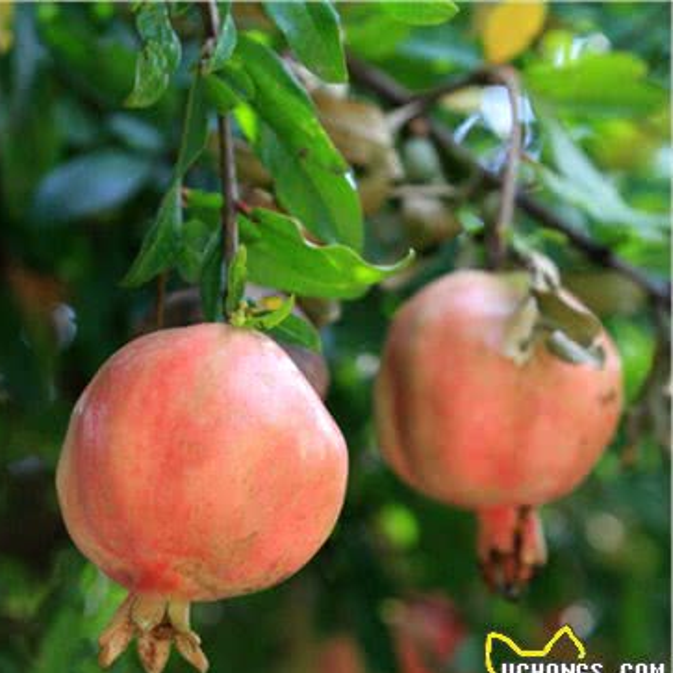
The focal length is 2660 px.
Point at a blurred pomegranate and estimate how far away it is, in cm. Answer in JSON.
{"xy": [490, 416], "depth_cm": 85.2}
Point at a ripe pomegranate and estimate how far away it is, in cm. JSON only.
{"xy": [195, 477], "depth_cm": 71.0}
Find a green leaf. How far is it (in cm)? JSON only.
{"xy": [301, 151], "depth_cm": 82.7}
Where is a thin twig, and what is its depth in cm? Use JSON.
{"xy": [507, 171], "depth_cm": 91.6}
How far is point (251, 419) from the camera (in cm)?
71.6
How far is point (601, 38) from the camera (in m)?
1.127
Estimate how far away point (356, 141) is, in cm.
94.6
